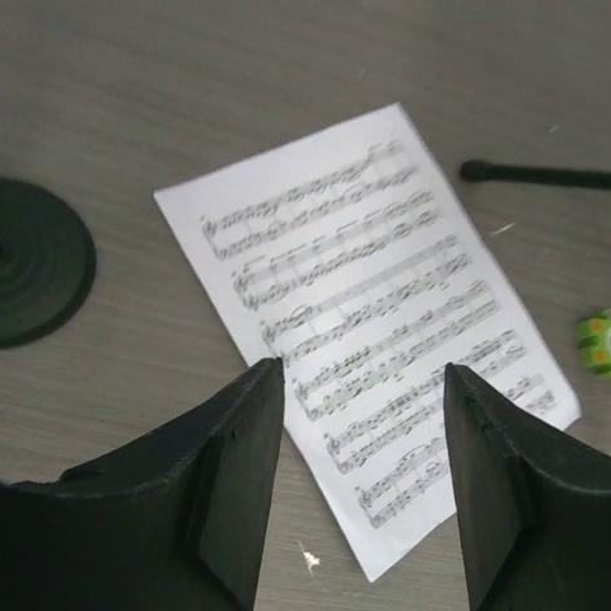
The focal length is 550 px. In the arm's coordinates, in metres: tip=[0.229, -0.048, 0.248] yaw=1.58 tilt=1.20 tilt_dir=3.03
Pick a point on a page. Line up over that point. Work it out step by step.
Page: at (354, 280)
Going straight down, the gripper lands at: (258, 438)
Error right in the picture: about 0.063 m
Error up in the picture: about 0.116 m
Picture right, in the arm's axes = (cos(yaw), sin(yaw)) = (cos(1.58), sin(1.58)) = (-0.009, 1.000)
Picture up, in the arm's axes = (-sin(yaw), cos(yaw)) = (-1.000, -0.009)
Move = error right * picture right + error up * picture up = 0.063 * (-0.009, 1.000) + 0.116 * (-1.000, -0.009) = (-0.117, 0.062) m
Target = tip + move = (0.229, -0.048) + (-0.117, 0.062) = (0.112, 0.014) m
Length of the move = sqrt((-0.117)^2 + 0.062^2) = 0.132 m
Lined up to begin with (within 0.02 m)? 0.132 >= 0.02, so no
